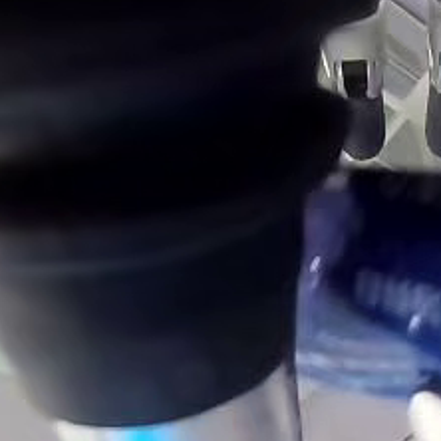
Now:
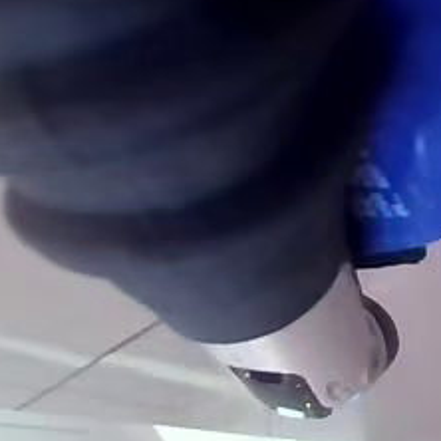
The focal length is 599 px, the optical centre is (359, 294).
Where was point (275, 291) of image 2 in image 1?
on the gripper
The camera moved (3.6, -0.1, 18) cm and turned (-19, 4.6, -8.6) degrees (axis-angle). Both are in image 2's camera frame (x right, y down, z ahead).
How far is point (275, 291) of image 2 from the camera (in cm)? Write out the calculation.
In image 1: it moves with the camera, so can't triangulate
Estimated depth ≈ 10.5 cm
